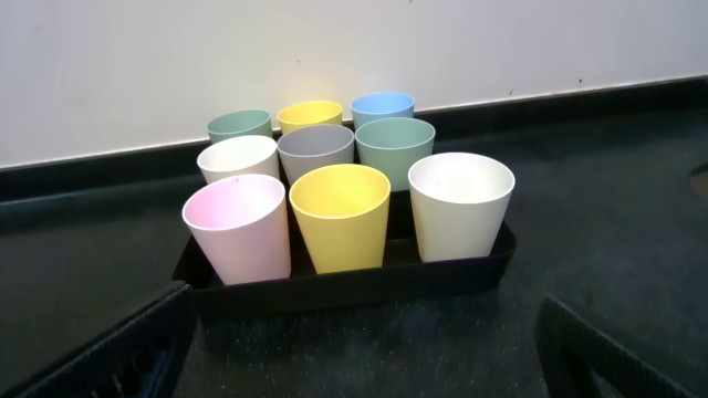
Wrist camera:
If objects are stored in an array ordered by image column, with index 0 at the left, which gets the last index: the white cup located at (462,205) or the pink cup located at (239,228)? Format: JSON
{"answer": "the white cup"}
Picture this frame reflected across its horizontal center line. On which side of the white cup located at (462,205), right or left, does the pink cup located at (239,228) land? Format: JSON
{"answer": "left"}
